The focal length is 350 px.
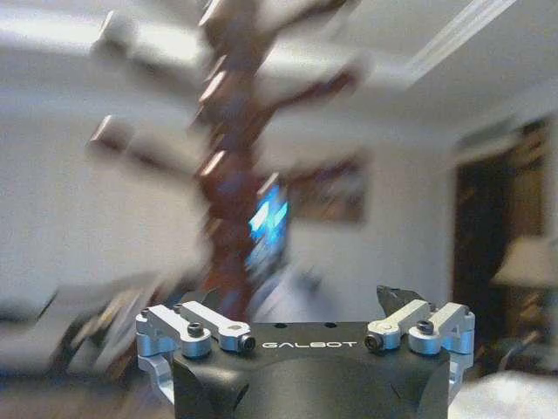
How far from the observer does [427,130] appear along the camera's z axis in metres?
3.431

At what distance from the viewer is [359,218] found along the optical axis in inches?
130.54

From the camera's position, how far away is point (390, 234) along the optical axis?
133.23 inches

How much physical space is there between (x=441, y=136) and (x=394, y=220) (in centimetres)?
97.5

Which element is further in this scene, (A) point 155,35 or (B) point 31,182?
(B) point 31,182

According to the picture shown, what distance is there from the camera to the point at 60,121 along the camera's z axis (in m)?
2.878

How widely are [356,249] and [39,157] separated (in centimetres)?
288.6

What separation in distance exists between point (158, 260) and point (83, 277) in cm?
62.2

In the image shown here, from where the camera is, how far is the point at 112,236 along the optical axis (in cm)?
291.8

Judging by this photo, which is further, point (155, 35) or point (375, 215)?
point (375, 215)

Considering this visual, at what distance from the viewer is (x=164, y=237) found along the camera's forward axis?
298.8cm

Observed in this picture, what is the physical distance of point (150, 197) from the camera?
2.995 m

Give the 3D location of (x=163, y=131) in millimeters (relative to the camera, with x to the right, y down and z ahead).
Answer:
(-1029, -724, 3012)

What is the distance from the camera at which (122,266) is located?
2.916 meters

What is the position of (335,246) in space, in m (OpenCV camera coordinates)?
(0.520, 0.312, 3.256)

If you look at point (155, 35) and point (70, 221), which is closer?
point (155, 35)

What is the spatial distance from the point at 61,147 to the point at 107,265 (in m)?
1.072
